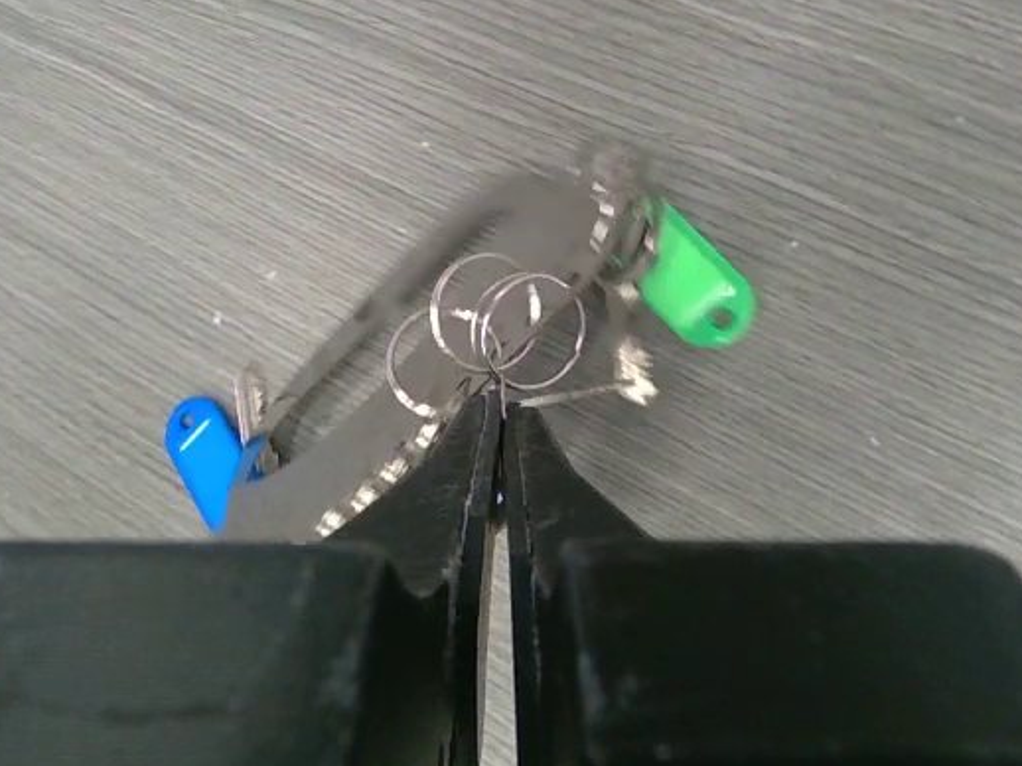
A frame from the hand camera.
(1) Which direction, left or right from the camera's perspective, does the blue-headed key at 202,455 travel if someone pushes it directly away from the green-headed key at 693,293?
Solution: Left
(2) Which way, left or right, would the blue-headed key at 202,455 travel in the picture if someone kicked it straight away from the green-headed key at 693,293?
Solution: Left
